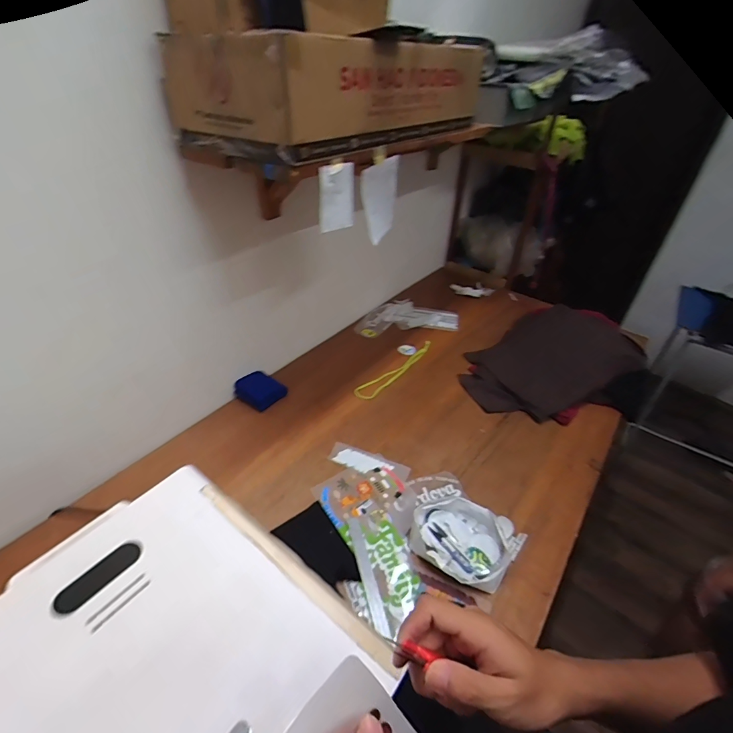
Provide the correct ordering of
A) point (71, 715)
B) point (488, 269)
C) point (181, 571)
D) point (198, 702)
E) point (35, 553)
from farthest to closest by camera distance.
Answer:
1. point (488, 269)
2. point (35, 553)
3. point (181, 571)
4. point (198, 702)
5. point (71, 715)

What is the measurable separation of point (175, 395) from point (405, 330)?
79.3cm

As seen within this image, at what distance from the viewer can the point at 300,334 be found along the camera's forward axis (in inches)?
51.92

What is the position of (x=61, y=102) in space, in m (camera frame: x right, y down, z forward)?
(-0.618, -0.536, 0.806)

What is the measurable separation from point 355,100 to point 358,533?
80.6 centimetres

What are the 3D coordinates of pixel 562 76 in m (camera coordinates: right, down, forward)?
(0.464, -0.688, 0.940)

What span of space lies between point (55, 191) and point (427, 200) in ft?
4.030

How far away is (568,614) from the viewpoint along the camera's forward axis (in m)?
1.401

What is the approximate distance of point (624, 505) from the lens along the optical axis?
1790 millimetres

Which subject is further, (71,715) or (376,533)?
(376,533)

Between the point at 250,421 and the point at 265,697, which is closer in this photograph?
the point at 265,697

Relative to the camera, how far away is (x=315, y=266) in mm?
1313

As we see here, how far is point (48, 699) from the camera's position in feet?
1.579

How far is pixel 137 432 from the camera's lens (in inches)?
41.11

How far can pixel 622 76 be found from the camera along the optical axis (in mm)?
985

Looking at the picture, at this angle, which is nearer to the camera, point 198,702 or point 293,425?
point 198,702

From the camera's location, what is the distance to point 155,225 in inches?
38.19

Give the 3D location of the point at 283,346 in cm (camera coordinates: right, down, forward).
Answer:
(-26.5, -6.3, 127.0)

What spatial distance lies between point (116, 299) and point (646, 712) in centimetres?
116.0

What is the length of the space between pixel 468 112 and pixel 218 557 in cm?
109.8

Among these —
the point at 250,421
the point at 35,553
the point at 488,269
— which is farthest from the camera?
the point at 488,269

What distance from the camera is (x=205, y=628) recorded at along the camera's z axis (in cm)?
58.7

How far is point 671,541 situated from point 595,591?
42.8 centimetres
